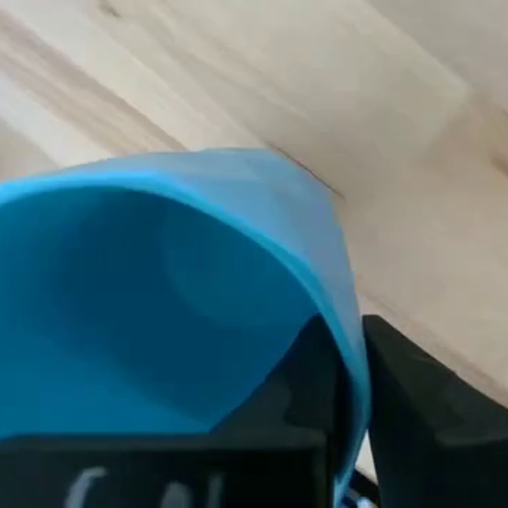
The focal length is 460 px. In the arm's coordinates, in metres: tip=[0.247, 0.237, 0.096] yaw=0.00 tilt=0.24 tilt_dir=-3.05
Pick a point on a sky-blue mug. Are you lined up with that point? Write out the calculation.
Sky-blue mug: pixel (141, 297)
Spot straight below the gripper: (391, 216)
Offset right in the picture ≈ -0.074 m
Offset up in the picture ≈ -0.010 m
Picture right, in the arm's axes = (cos(yaw), sin(yaw)) = (cos(0.00), sin(0.00)) = (1.000, 0.000)
Picture up, in the arm's axes = (-sin(yaw), cos(yaw)) = (0.000, 1.000)
Move = offset right × picture right + offset up × picture up = -0.074 × (1.000, 0.000) + (-0.010) × (0.000, 1.000) = (-0.074, -0.010) m
New position = tip + move = (0.247, 0.237) + (-0.074, -0.010) = (0.173, 0.227) m
Distance to move = √((-0.074)² + (-0.010)²) = 0.075 m
Lined up (within 0.02 m)? 0.075 ≥ 0.02, so no
